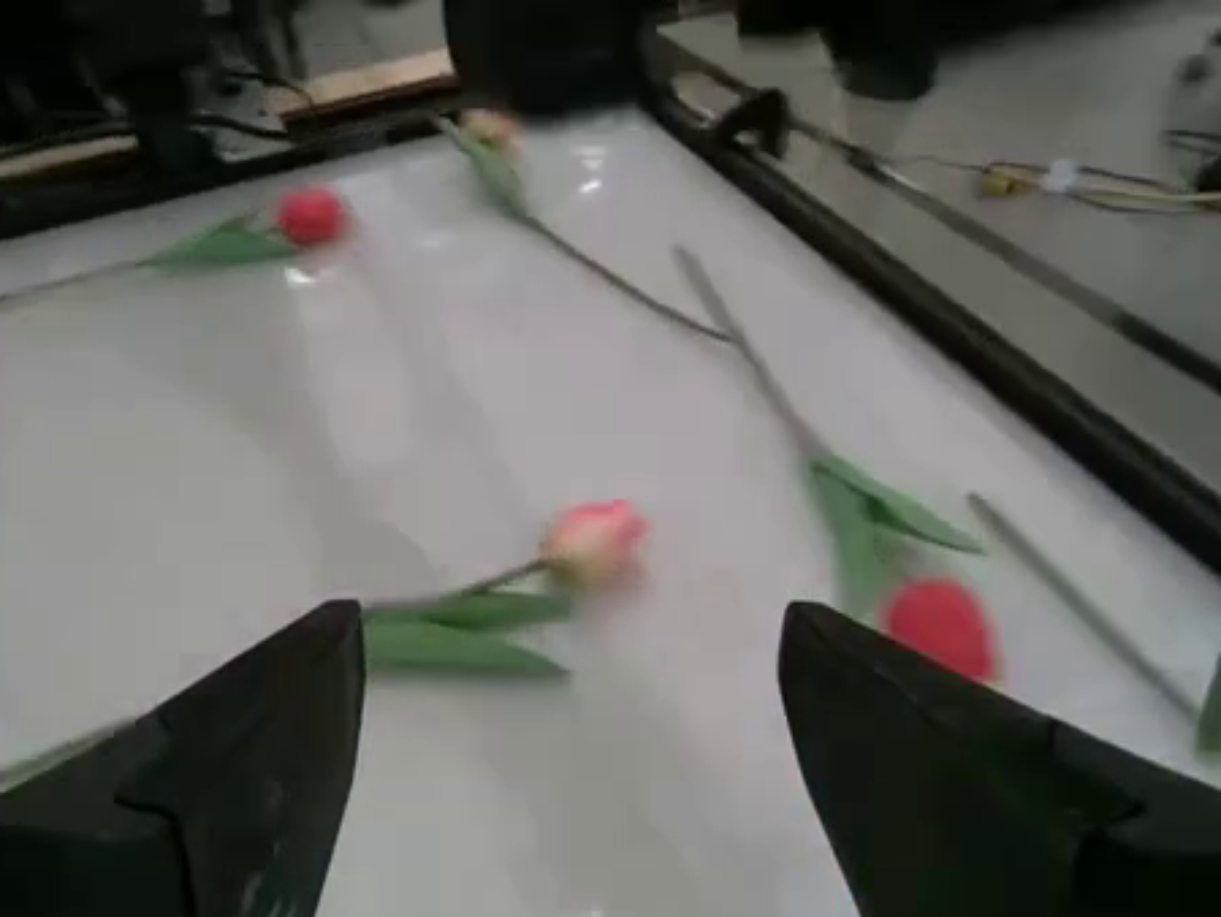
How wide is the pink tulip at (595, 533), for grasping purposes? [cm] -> 4.4
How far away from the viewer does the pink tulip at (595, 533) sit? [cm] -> 36.6
